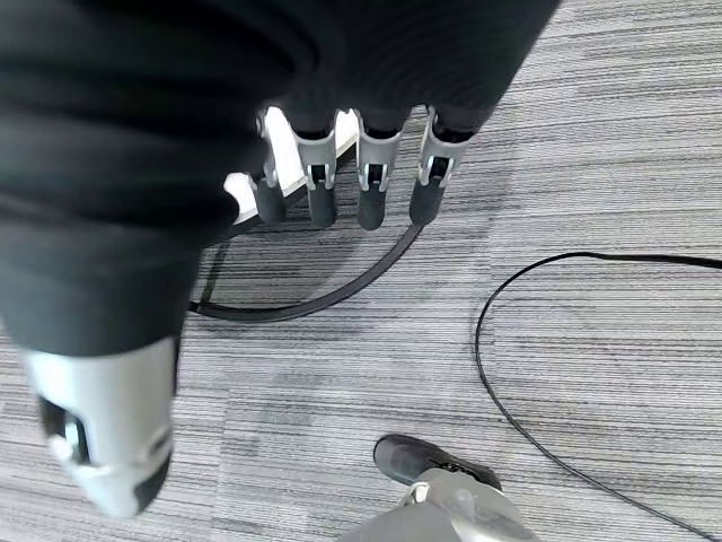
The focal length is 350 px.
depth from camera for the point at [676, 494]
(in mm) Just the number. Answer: 503
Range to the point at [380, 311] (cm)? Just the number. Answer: 61
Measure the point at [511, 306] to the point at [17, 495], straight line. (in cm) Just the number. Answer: 102
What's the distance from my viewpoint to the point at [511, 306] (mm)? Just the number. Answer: 576
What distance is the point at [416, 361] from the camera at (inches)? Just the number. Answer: 23
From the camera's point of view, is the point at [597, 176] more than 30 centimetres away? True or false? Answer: True
